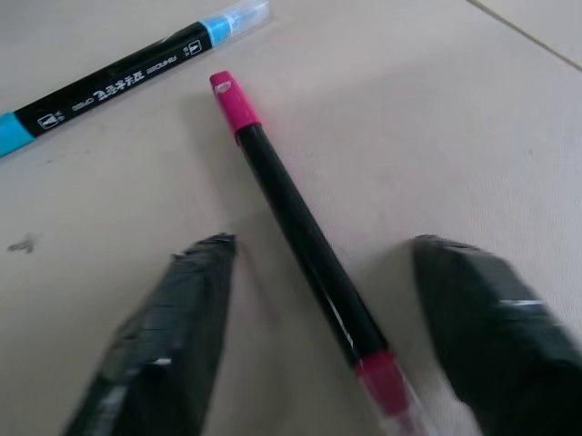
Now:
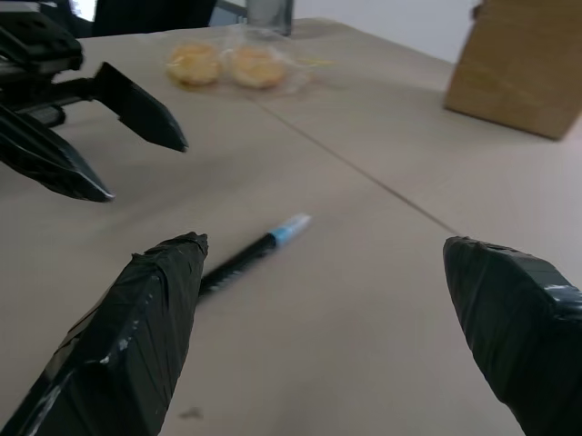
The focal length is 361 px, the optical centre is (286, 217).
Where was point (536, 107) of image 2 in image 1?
out of view
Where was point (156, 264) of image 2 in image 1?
on the gripper
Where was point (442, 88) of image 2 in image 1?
out of view
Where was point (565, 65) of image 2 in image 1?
out of view
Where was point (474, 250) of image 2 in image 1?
on the gripper
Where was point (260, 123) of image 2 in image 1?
out of view
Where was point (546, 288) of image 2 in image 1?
on the gripper
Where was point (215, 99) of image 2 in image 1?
out of view
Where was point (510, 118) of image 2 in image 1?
out of view
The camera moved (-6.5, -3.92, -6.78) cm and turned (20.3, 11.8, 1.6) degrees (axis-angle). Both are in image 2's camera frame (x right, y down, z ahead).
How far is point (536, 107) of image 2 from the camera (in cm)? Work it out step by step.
Match in image 1: out of view, so can't triangulate
Depth by eye ≈ 39.3 cm
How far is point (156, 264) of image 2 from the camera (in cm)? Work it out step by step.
Match in image 1: it moves with the camera, so can't triangulate
Depth by eye ≈ 7.5 cm
